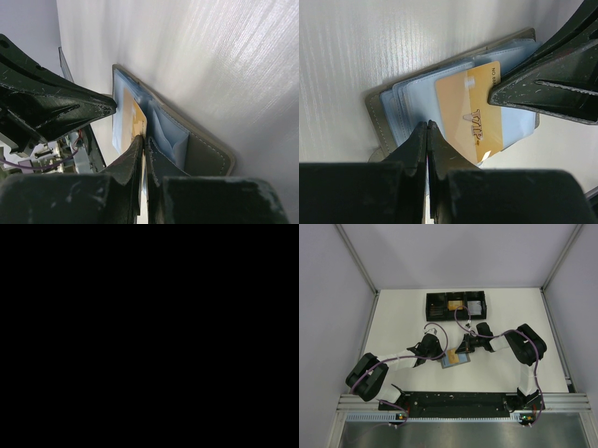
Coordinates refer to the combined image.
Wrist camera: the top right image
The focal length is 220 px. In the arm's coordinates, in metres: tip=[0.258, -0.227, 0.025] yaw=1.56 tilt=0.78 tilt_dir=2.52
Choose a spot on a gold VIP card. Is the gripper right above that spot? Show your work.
Gold VIP card: at (468, 114)
Going straight down, the gripper lands at: (417, 120)
Error right in the picture ~ 0.039 m
Error up in the picture ~ 0.001 m
Picture right, in the arm's axes = (cos(yaw), sin(yaw)) = (cos(1.56), sin(1.56)) = (0.011, 1.000)
Picture up, in the arm's axes = (-sin(yaw), cos(yaw)) = (-1.000, 0.011)
Move = error right * picture right + error up * picture up = 0.039 * (0.011, 1.000) + 0.001 * (-1.000, 0.011) = (-0.001, 0.039) m
Target = tip + move = (0.258, -0.227) + (-0.001, 0.039) = (0.257, -0.188) m
Distance to move = sqrt((-0.001)**2 + 0.039**2) = 0.039 m
Lined up (within 0.02 m)? 0.039 >= 0.02, so no
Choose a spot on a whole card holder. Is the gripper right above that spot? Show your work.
Whole card holder: at (411, 101)
Going straight down, the gripper lands at: (417, 120)
Error right in the picture ~ -0.010 m
Error up in the picture ~ 0.018 m
Picture right, in the arm's axes = (cos(yaw), sin(yaw)) = (cos(1.56), sin(1.56)) = (0.011, 1.000)
Picture up, in the arm's axes = (-sin(yaw), cos(yaw)) = (-1.000, 0.011)
Move = error right * picture right + error up * picture up = -0.010 * (0.011, 1.000) + 0.018 * (-1.000, 0.011) = (-0.018, -0.010) m
Target = tip + move = (0.258, -0.227) + (-0.018, -0.010) = (0.240, -0.237) m
Distance to move = sqrt((-0.018)**2 + (-0.010)**2) = 0.021 m
Lined up (within 0.02 m)? 0.021 >= 0.02, so no
